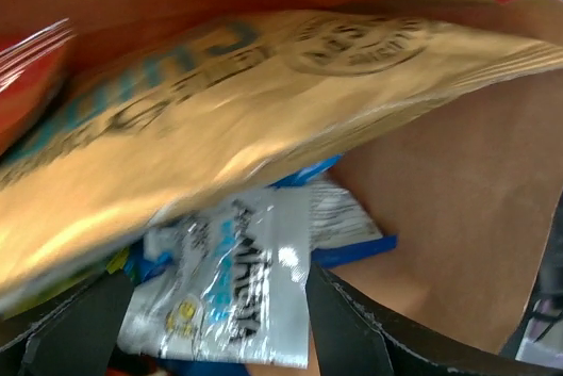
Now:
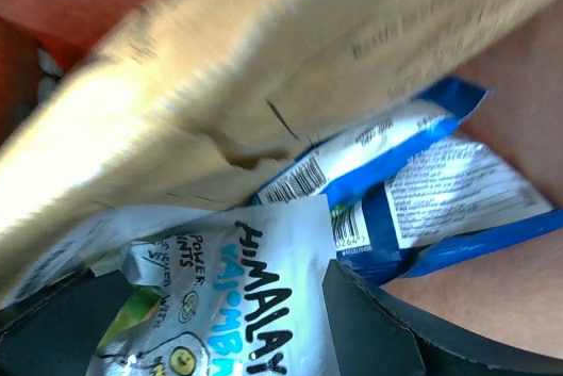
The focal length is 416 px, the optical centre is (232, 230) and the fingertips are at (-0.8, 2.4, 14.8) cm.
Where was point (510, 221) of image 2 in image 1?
[356, 242]
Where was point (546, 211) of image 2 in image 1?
[379, 238]
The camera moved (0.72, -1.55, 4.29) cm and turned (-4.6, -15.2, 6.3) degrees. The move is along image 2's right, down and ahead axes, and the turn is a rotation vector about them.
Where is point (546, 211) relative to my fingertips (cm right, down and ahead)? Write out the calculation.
Match in image 1: (379, 238)
Lens distortion: too large to triangulate
Depth ≈ 16.5 cm
Right of the camera ≈ 12.6 cm
Down from the camera ≈ -0.8 cm
From the fingertips = (right, down, depth) - fingertips = (12.6, -0.8, 16.5) - (-0.8, 2.4, 14.8) = (13.4, -3.2, 1.7) cm
Between the fingers? no
